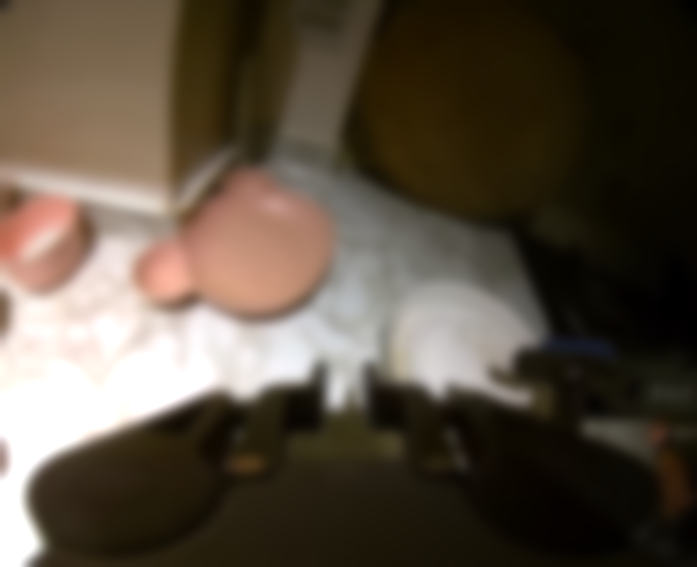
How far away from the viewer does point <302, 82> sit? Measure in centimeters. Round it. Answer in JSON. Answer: {"result_cm": 40}
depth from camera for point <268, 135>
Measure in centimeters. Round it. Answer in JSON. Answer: {"result_cm": 46}
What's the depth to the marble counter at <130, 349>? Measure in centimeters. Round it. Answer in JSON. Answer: {"result_cm": 24}
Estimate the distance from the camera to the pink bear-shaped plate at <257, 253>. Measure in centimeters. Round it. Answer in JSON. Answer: {"result_cm": 35}
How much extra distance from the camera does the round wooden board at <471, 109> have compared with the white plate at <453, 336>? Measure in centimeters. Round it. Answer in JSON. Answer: {"result_cm": 5}
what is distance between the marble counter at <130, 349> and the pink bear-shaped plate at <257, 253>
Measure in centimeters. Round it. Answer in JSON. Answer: {"result_cm": 17}
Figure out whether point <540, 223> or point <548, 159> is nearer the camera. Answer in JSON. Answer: {"result": "point <548, 159>"}
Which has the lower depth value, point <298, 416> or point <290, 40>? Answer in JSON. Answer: {"result": "point <298, 416>"}
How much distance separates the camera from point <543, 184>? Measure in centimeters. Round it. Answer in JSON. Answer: {"result_cm": 44}
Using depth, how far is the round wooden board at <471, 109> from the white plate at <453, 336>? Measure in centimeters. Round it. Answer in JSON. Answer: {"result_cm": 31}
